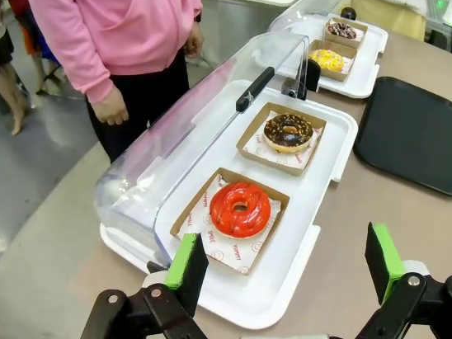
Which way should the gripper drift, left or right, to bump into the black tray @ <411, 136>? Right.
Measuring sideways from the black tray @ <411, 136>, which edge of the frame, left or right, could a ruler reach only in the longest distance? Left.
